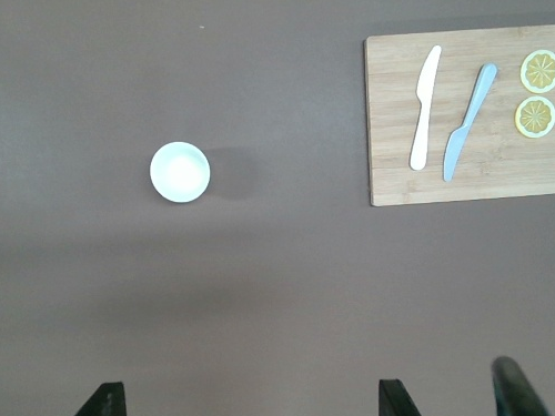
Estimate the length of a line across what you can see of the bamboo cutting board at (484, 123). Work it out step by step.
True size ≈ 23.8 cm
Endpoints: (479, 30), (489, 197)
Size in pixels = sqrt((489 - 479)^2 + (197 - 30)^2) = 167 px
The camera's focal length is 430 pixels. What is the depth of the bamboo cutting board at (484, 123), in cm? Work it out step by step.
Distance = focal length * true size / size in pixels = 430 * 23.8 / 167 = 61.3 cm
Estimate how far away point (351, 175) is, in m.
0.637
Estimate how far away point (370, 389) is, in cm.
68.5
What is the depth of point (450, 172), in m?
0.626
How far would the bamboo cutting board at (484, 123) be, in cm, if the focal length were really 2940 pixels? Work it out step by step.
Distance = focal length * true size / size in pixels = 2940 * 23.8 / 167 = 419.0 cm
